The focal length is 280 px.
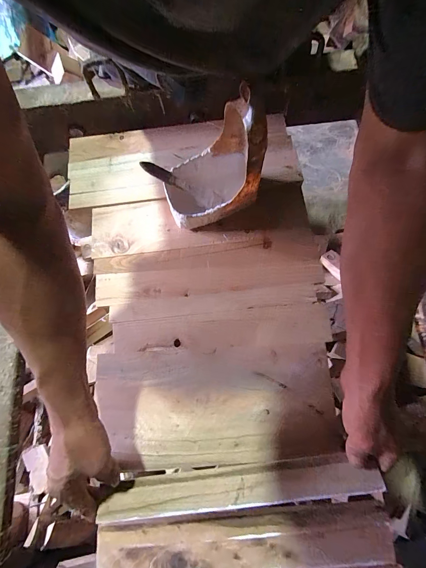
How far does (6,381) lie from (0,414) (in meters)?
0.05

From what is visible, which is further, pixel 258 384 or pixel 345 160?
pixel 345 160

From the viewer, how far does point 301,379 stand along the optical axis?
16.72 inches

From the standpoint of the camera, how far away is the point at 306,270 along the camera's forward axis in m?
0.48

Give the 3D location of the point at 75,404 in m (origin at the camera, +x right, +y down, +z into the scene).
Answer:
(-0.156, 0.137, 0.313)

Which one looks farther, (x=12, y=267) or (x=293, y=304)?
(x=293, y=304)

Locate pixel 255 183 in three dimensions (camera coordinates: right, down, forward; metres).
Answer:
(0.067, -0.157, 0.433)

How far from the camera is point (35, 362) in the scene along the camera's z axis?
28.3 centimetres

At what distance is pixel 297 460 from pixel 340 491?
0.06 meters

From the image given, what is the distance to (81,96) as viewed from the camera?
53.5 centimetres

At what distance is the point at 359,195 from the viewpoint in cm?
27.1

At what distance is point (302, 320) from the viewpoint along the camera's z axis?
454 millimetres

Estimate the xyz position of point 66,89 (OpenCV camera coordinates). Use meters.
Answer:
(-0.280, -0.371, 0.526)

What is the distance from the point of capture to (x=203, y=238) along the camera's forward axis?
1.673 ft

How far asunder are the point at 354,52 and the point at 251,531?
816 mm

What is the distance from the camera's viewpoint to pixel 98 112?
0.55 meters

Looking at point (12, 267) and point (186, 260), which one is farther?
point (186, 260)

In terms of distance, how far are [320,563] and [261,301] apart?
36.1 cm

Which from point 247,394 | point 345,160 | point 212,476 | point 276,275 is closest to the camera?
point 212,476

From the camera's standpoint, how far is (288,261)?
0.49 m

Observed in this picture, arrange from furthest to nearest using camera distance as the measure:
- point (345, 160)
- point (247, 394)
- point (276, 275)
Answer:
point (345, 160) → point (276, 275) → point (247, 394)

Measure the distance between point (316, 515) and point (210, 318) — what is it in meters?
0.31

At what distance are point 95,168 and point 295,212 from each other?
403 millimetres
